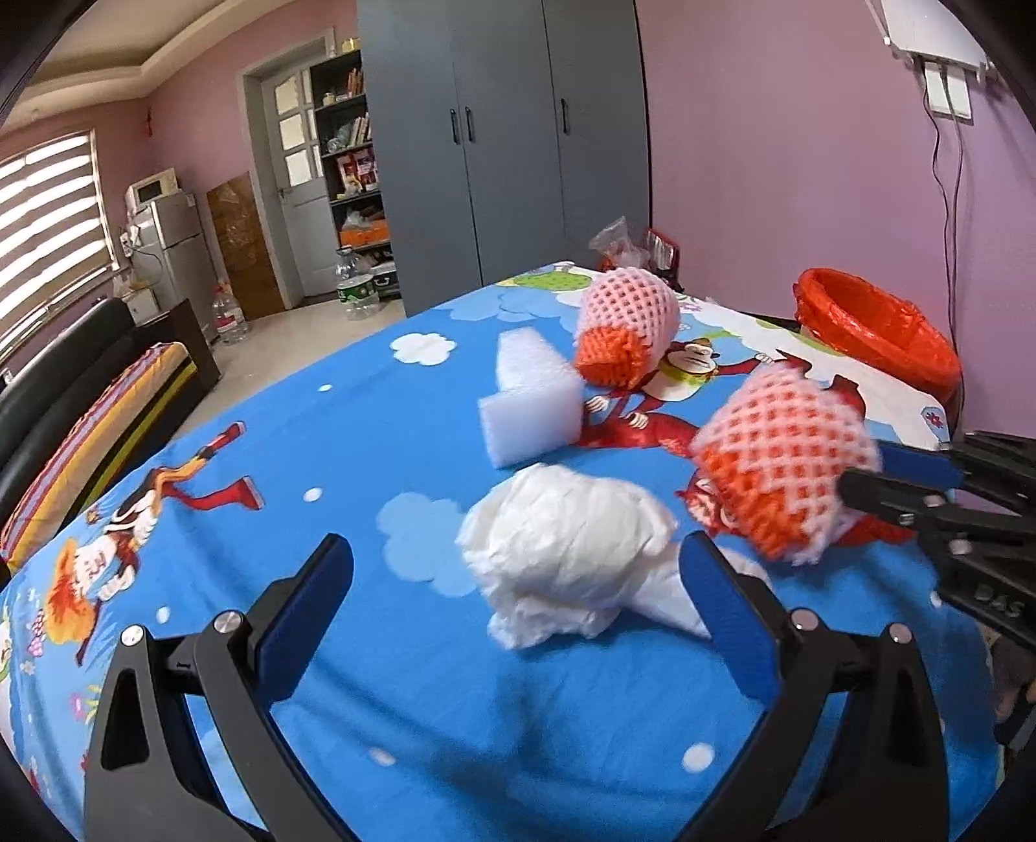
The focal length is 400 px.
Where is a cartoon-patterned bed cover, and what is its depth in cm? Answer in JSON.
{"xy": [429, 732], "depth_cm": 12.7}
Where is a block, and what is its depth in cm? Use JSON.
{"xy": [534, 416], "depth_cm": 23.3}
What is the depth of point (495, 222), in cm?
162.0
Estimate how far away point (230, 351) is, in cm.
225.1
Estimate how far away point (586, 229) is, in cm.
164.4
